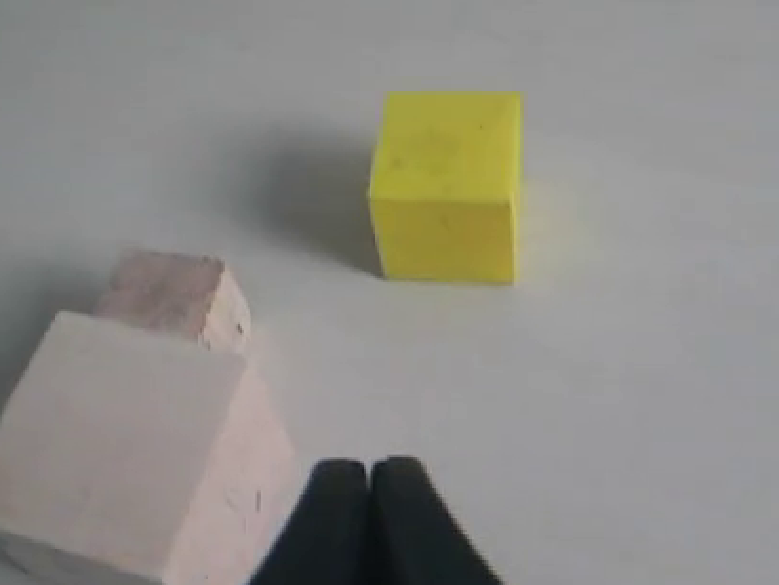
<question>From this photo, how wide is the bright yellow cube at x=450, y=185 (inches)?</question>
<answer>2.5in</answer>
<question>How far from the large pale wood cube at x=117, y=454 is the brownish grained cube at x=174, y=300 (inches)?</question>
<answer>3.4in</answer>
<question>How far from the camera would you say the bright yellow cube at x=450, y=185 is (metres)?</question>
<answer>0.387m</answer>
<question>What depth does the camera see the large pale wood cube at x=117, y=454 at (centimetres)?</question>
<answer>31.8cm</answer>
